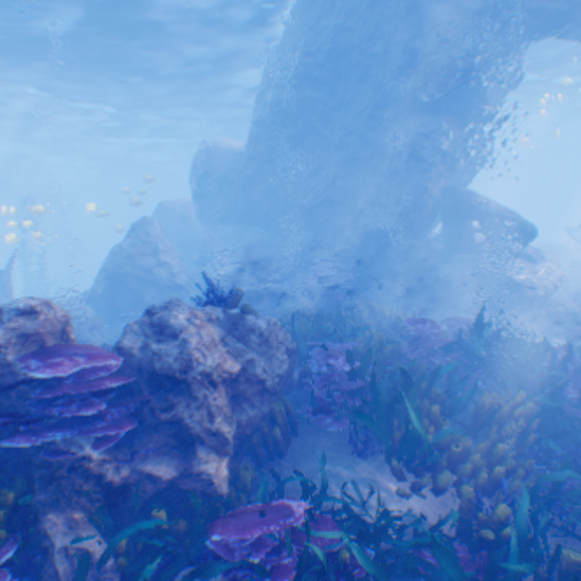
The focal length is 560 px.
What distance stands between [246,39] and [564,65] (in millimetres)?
18072

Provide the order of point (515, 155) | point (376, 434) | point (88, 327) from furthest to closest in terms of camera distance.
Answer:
point (515, 155) > point (88, 327) > point (376, 434)

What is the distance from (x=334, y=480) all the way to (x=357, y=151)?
1439 cm

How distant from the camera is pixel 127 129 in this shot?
40825 mm

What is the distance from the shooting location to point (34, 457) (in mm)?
6052

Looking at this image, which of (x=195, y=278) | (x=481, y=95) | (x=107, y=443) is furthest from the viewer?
(x=195, y=278)

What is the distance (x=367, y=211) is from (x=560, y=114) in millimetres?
33166

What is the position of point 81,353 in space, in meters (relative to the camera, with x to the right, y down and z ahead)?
(-2.20, 0.66, 6.11)

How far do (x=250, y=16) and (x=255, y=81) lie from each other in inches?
349

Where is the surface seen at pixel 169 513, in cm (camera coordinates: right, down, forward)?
(-129, 239, 622)

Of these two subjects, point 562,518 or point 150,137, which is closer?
point 562,518

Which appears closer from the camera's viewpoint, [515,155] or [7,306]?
[7,306]

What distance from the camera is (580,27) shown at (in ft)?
53.2

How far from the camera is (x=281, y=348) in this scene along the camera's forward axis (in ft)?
25.6

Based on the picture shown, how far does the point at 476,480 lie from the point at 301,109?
53.0ft

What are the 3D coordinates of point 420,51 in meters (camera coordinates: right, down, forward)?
(3.94, -7.22, 16.52)

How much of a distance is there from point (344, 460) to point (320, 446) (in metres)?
0.44

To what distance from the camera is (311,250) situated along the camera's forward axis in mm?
19947

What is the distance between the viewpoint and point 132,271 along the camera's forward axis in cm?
1941

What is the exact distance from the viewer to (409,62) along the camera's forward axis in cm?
1734

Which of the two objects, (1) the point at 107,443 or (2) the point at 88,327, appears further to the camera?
(2) the point at 88,327

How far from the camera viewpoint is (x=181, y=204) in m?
28.6

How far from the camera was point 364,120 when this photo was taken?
19.3 metres
